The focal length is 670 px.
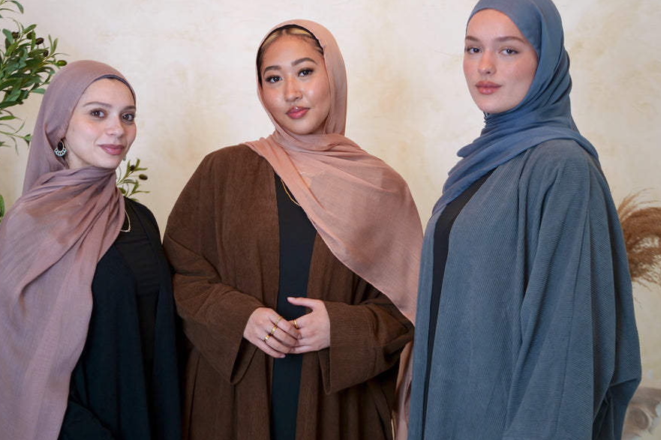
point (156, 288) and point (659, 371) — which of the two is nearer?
point (156, 288)

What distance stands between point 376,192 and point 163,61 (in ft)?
5.14

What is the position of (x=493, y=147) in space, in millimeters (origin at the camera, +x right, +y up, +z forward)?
(353, 158, 1464)

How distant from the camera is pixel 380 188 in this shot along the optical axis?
1.98 metres

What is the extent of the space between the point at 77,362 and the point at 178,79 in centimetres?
175

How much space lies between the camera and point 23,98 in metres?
2.22

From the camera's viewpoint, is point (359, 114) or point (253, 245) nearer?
point (253, 245)

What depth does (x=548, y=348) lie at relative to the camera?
1.19m

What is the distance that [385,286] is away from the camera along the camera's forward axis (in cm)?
191

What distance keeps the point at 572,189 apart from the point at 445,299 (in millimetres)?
359

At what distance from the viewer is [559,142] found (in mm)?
1337

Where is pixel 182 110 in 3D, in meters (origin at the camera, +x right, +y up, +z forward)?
(-0.68, 0.50, 3.12)

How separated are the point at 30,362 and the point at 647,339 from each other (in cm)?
252

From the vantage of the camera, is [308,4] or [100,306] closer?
[100,306]

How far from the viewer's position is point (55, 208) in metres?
1.72

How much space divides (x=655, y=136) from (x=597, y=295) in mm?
1970

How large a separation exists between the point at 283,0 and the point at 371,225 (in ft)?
5.26

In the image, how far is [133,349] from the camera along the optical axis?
173cm

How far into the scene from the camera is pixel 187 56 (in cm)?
311

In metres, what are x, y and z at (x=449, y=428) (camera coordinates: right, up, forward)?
(0.25, -0.44, 1.40)

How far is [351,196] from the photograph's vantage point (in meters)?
1.94
